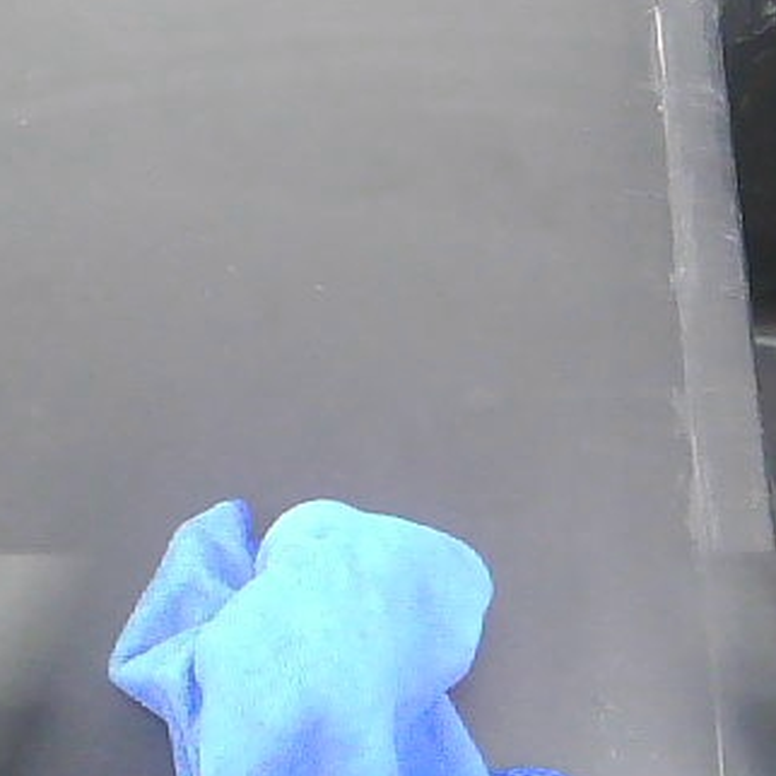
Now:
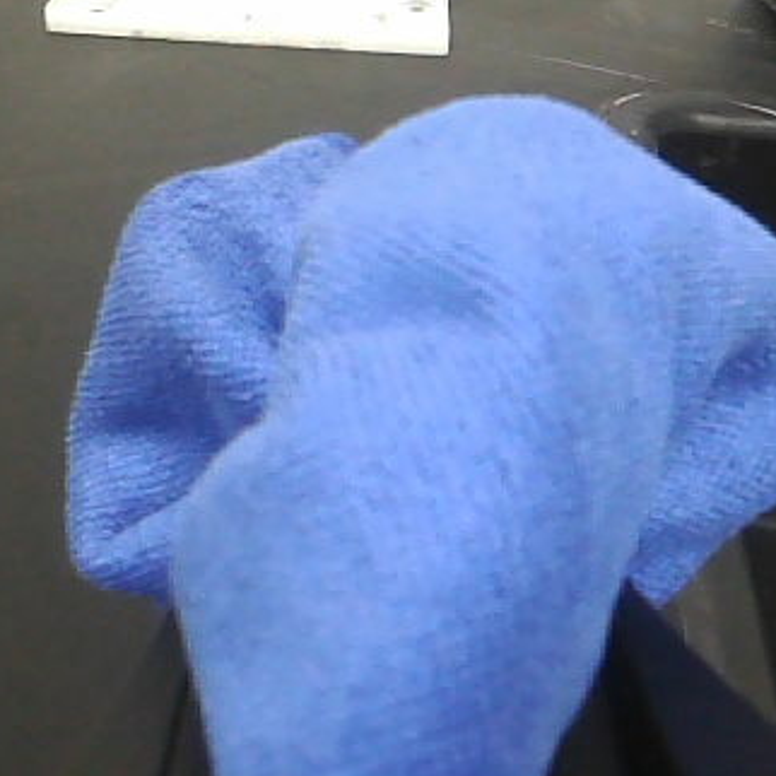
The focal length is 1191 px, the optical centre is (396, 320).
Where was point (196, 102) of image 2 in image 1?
out of view
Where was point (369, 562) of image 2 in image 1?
out of view
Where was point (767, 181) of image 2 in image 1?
out of view
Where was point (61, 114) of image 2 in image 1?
[61, 3]
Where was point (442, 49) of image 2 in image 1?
out of view
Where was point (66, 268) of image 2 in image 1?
[83, 224]
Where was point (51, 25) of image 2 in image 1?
out of view
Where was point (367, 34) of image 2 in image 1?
out of view
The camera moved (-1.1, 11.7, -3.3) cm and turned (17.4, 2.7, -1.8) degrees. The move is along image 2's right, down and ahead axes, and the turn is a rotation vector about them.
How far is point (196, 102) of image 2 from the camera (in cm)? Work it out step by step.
Match in image 1: out of view, so can't triangulate
Depth by eye ≈ 59.0 cm
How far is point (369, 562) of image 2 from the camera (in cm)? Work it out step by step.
Match in image 1: out of view, so can't triangulate
Depth by eye ≈ 8.3 cm
